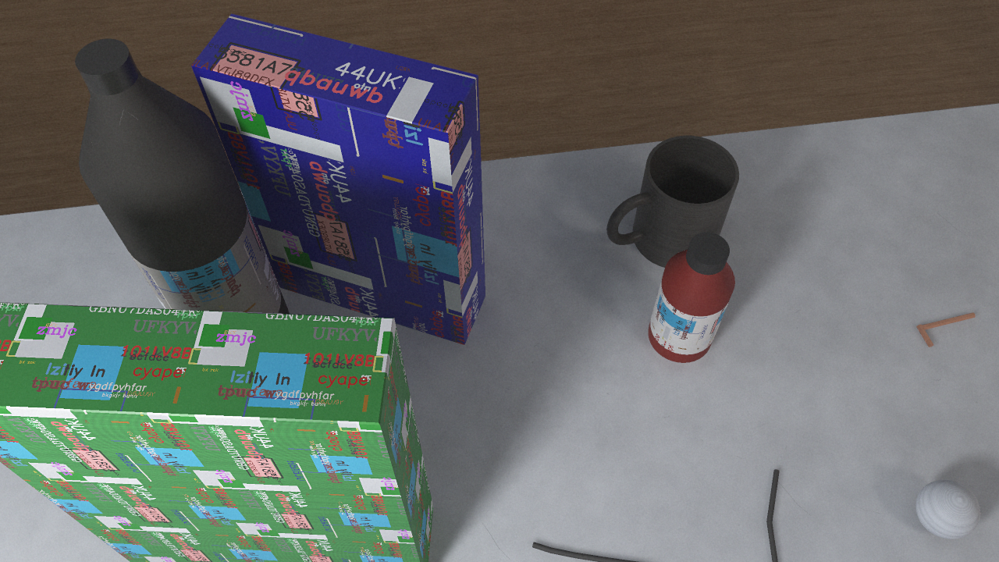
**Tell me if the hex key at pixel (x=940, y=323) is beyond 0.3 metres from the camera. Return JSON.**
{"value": true}

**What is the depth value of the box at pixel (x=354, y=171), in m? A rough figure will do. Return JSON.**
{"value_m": 0.59}

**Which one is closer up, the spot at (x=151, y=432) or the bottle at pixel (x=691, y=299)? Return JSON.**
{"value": "spot at (x=151, y=432)"}

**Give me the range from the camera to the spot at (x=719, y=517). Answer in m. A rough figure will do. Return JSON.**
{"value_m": 0.67}

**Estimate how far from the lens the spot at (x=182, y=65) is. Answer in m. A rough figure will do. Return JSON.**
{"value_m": 2.12}

